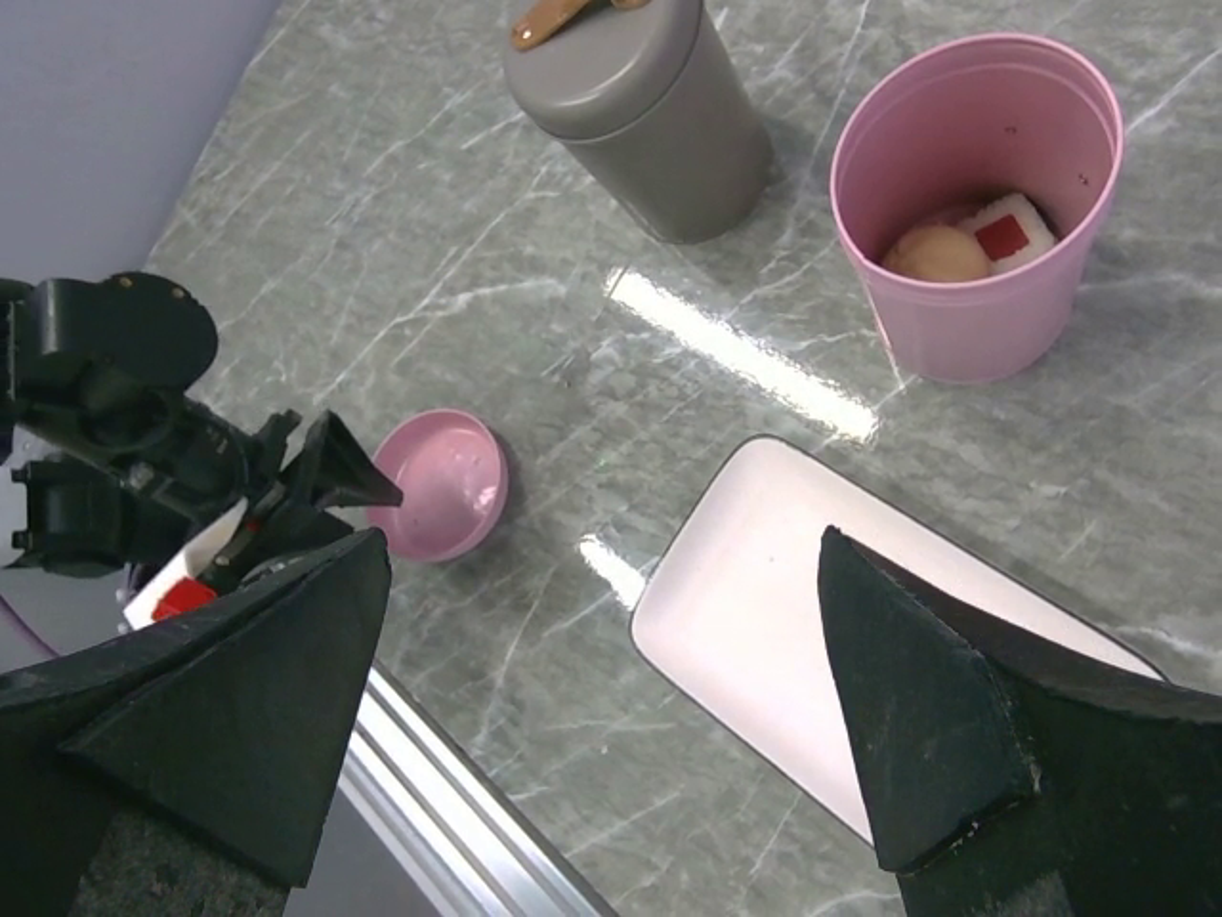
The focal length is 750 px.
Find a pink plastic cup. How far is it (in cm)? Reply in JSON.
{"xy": [990, 115], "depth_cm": 34.0}
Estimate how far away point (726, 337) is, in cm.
48.7
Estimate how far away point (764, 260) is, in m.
0.48
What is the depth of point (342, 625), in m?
0.13
